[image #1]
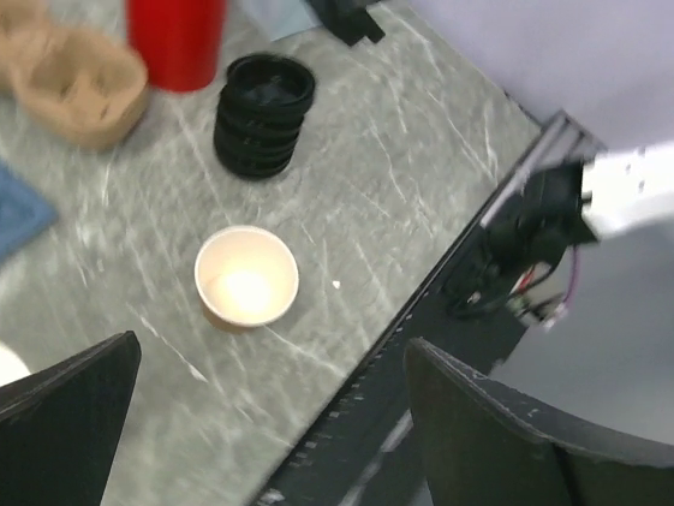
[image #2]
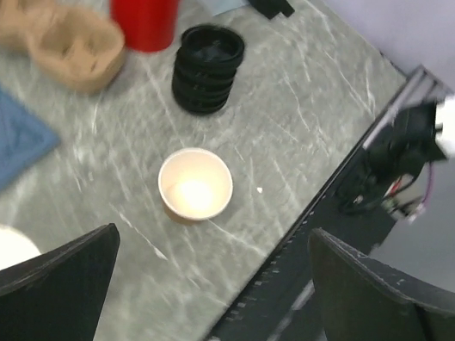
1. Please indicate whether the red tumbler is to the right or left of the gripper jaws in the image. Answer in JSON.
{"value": "left"}
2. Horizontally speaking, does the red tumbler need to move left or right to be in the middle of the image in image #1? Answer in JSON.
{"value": "right"}
